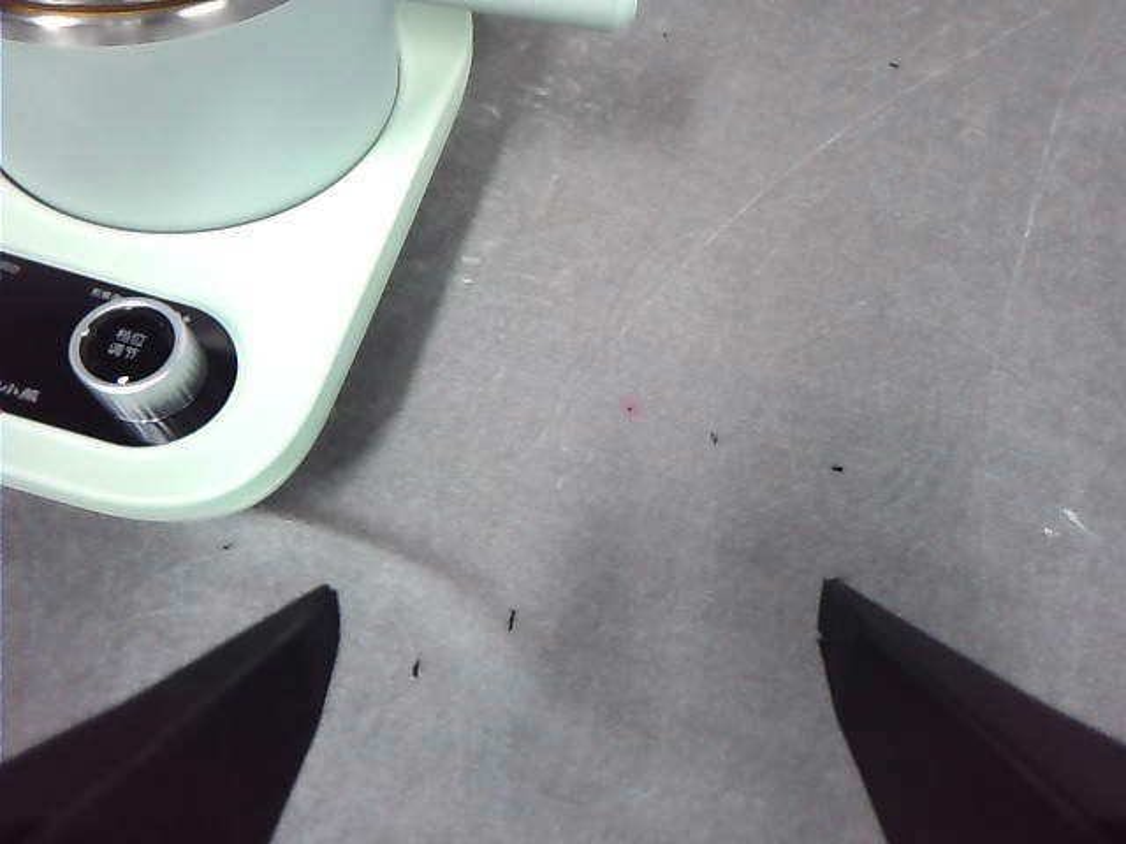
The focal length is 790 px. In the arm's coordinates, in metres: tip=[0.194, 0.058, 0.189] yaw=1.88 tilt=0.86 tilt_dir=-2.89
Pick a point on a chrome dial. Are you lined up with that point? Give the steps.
Chrome dial: pixel (136, 361)
Spot straight below the gripper: (544, 734)
Error right in the picture ≈ -0.124 m
Error up in the picture ≈ 0.091 m
Picture right, in the arm's axes = (cos(yaw), sin(yaw)) = (cos(1.88), sin(1.88)) = (-0.304, 0.953)
Picture up, in the arm's axes = (-sin(yaw), cos(yaw)) = (-0.953, -0.304)
Move = error right × picture right + error up × picture up = -0.124 × (-0.304, 0.953) + 0.091 × (-0.953, -0.304) = (-0.049, -0.146) m
New position = tip + move = (0.194, 0.058) + (-0.049, -0.146) = (0.145, -0.088) m
Distance to move = √((-0.049)² + (-0.146)²) = 0.154 m
Lined up (within 0.02 m)? 0.154 ≥ 0.02, so no
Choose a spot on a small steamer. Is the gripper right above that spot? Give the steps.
Small steamer: pixel (192, 115)
Spot straight below the gripper: (544, 734)
Error right in the picture ≈ -0.111 m
Error up in the picture ≈ 0.153 m
Picture right, in the arm's axes = (cos(yaw), sin(yaw)) = (cos(1.88), sin(1.88)) = (-0.304, 0.953)
Picture up, in the arm's axes = (-sin(yaw), cos(yaw)) = (-0.953, -0.304)
Move = error right × picture right + error up × picture up = -0.111 × (-0.304, 0.953) + 0.153 × (-0.953, -0.304) = (-0.112, -0.152) m
New position = tip + move = (0.194, 0.058) + (-0.112, -0.152) = (0.082, -0.094) m
Distance to move = √((-0.112)² + (-0.152)²) = 0.189 m
Lined up (within 0.02 m)? 0.189 ≥ 0.02, so no
